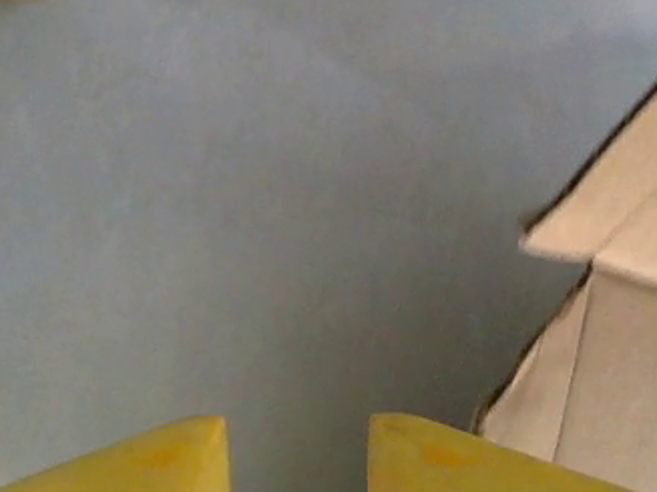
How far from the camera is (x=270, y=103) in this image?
0.159 metres

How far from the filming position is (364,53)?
0.181 m

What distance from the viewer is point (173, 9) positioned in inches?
5.51

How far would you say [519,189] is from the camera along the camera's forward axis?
23.6 cm

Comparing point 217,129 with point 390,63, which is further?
point 390,63

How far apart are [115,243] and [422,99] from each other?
0.097 metres

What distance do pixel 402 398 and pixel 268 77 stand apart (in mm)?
84

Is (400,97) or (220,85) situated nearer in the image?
(220,85)

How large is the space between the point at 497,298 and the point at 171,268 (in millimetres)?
115

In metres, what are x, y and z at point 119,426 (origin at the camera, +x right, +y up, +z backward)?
(-0.035, -0.030, -0.134)

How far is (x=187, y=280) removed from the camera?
14.4 centimetres

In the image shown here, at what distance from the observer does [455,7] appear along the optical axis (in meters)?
0.210

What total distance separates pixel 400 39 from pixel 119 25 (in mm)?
82

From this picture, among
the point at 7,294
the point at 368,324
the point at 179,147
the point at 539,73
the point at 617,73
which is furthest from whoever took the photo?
the point at 617,73

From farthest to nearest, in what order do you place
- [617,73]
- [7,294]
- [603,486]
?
[617,73]
[7,294]
[603,486]

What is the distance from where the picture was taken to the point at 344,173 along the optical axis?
17.7 cm

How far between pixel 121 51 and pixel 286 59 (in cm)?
4.1

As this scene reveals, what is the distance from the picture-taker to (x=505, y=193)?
0.755 ft

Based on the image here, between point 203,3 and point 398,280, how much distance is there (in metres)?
0.082

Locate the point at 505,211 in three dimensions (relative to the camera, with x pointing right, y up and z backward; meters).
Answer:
(0.051, 0.010, -0.230)

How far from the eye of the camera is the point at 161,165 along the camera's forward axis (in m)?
0.139

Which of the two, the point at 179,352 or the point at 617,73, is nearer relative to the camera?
the point at 179,352

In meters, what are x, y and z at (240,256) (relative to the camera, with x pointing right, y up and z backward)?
(-0.017, -0.002, -0.154)
